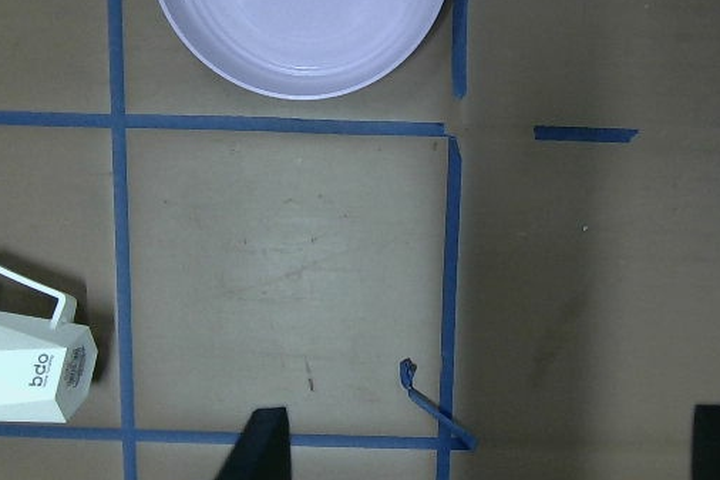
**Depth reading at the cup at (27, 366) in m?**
0.430

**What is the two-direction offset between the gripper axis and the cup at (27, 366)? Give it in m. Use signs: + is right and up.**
(-0.285, -0.095)

